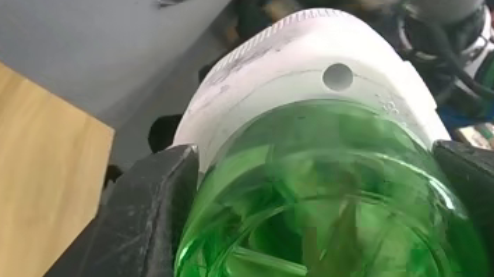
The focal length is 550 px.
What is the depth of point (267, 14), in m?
0.26
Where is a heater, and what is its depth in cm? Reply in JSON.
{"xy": [307, 68], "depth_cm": 10.9}
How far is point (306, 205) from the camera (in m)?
0.08
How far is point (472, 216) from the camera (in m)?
0.08
